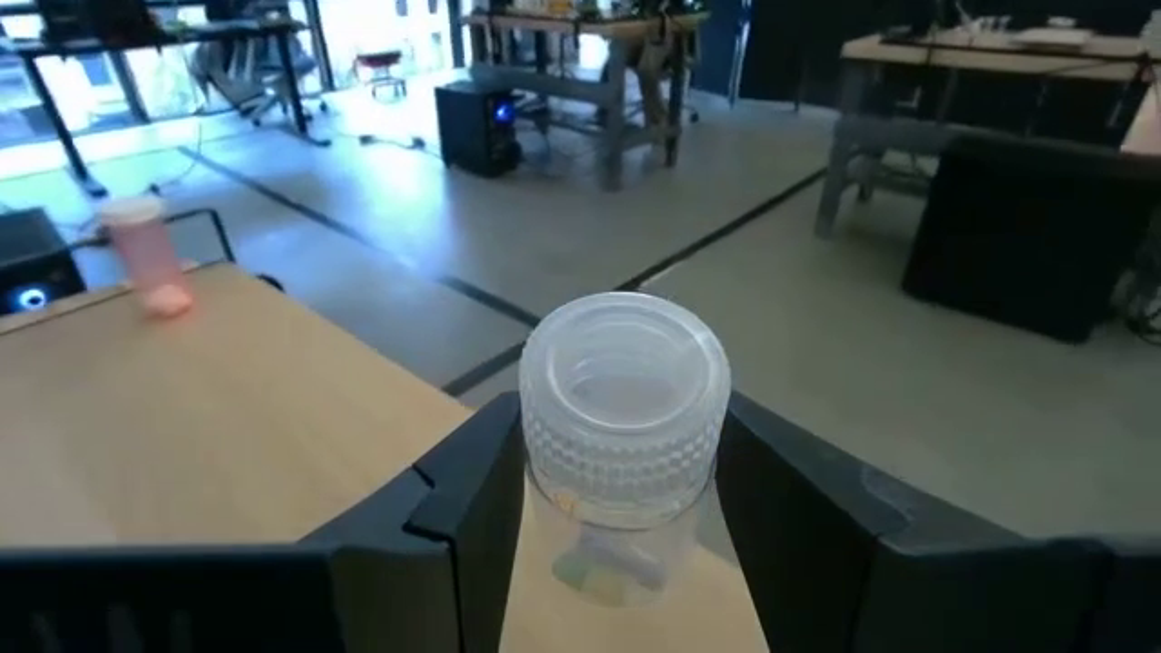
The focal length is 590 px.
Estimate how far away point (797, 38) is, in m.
3.940
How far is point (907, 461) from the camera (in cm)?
152.9
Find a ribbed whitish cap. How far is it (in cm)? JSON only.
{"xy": [623, 363], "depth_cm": 8.6}
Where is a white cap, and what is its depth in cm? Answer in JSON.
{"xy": [122, 211], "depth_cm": 28.3}
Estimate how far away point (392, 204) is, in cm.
301.7
